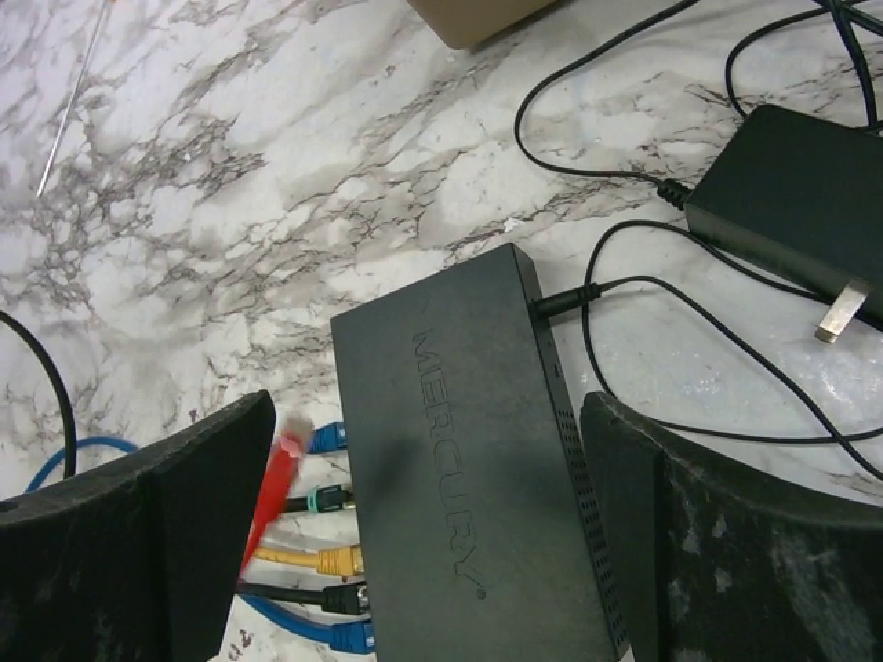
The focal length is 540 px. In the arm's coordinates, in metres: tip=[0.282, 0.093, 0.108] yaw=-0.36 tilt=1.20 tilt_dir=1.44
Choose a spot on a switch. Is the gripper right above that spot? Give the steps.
Switch: pixel (469, 455)
Where the gripper would land: (522, 426)
Offset right in the image ≈ -0.023 m
Offset up in the image ≈ -0.010 m
Image right, in the arm's axes = (cos(yaw), sin(yaw)) = (cos(-0.36), sin(-0.36)) = (0.936, -0.352)
Image up, in the arm's axes = (-sin(yaw), cos(yaw)) = (0.352, 0.936)
Move = offset right × image right + offset up × image up = -0.023 × (0.936, -0.352) + (-0.010) × (0.352, 0.936) = (-0.025, -0.001) m
Target = tip + move = (0.282, 0.093) + (-0.025, -0.001) = (0.257, 0.092) m
Length of the move = √((-0.025)² + (-0.001)²) = 0.025 m
Lined up (within 0.02 m)? 0.025 ≥ 0.02, so no
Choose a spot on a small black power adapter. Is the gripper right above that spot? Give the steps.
Small black power adapter: pixel (807, 193)
Where the gripper would land: (522, 426)
Offset right in the image ≈ 0.104 m
Offset up in the image ≈ 0.066 m
Image right, in the arm's axes = (cos(yaw), sin(yaw)) = (cos(-0.36), sin(-0.36)) = (0.936, -0.352)
Image up, in the arm's axes = (-sin(yaw), cos(yaw)) = (0.352, 0.936)
Move = offset right × image right + offset up × image up = 0.104 × (0.936, -0.352) + 0.066 × (0.352, 0.936) = (0.121, 0.025) m
Target = tip + move = (0.282, 0.093) + (0.121, 0.025) = (0.403, 0.118) m
Length of the move = √(0.121² + 0.025²) = 0.124 m
Lined up (within 0.02 m)? 0.124 ≥ 0.02, so no
